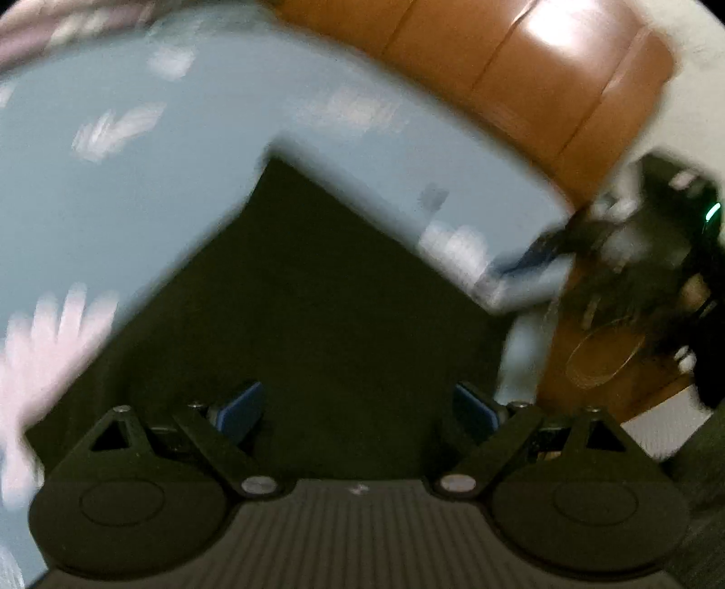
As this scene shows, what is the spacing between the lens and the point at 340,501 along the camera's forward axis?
0.055 m

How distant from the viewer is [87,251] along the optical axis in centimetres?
19.2

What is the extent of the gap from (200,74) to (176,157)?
0.284m

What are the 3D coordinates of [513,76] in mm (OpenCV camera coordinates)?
(361, -532, 593)

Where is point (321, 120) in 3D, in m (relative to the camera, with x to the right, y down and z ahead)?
(-0.054, -0.267, 0.436)

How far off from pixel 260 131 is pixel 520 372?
1.303 feet

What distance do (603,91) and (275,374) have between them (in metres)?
0.855

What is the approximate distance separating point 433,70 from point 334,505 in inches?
35.75

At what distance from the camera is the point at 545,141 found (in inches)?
24.79

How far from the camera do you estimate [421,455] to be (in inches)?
7.02

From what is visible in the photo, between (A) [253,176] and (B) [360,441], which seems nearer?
(B) [360,441]

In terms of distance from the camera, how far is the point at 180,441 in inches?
3.23

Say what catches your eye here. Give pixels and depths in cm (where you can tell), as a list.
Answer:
- soft black garment (308, 317)
- bed (136, 190): 24.1 cm

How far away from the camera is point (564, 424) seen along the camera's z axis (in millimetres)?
86

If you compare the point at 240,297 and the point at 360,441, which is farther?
the point at 240,297

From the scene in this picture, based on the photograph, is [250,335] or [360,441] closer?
[360,441]

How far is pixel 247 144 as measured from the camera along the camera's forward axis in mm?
336

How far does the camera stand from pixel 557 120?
1.936 ft
